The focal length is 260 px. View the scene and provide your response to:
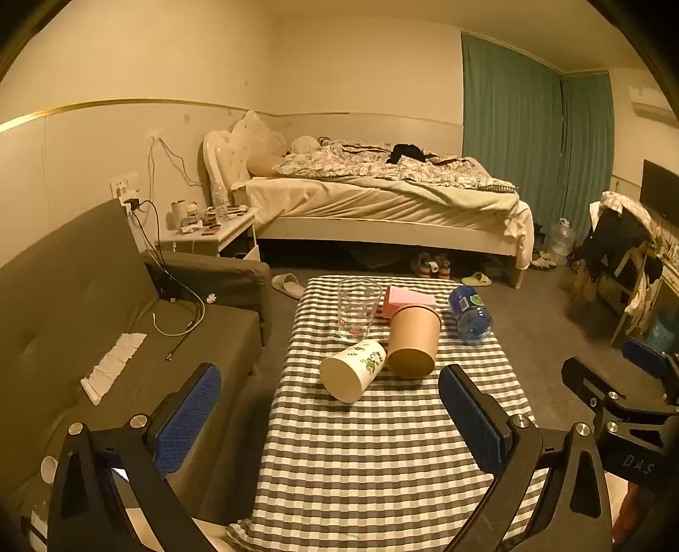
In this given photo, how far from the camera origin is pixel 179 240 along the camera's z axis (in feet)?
3.390

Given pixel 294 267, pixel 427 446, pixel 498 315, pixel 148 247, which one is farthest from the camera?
pixel 294 267

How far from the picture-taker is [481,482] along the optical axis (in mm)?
218

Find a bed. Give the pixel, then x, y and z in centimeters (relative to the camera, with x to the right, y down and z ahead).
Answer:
(382, 191), at (29.4, -56.3, 137.9)

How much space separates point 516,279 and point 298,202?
158.1 centimetres

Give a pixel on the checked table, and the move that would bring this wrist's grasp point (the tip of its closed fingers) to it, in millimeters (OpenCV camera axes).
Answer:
(382,446), offset (66, 161, 155)

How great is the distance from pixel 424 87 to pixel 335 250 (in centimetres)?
214.2

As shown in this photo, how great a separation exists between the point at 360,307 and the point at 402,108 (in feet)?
8.901

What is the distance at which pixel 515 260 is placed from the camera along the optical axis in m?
1.464

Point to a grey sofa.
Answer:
(106, 339)

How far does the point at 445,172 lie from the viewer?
1550mm

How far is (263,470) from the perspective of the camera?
25.2 centimetres

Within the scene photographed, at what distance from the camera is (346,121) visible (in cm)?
238.7

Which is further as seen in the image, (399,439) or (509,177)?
(509,177)

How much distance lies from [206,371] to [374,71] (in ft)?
10.232

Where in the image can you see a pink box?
[408,301]

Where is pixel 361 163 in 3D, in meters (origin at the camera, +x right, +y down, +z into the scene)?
(0.204, -0.817, 1.527)

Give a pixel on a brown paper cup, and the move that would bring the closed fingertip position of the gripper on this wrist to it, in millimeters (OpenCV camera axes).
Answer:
(413,342), offset (118, 36, 218)

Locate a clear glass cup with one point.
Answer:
(358, 308)

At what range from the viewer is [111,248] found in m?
0.677

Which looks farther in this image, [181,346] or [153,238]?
[153,238]

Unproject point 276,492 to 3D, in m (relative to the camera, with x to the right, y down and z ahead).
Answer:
(-0.061, 0.230, 0.229)

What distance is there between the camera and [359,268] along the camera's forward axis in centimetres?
177.3
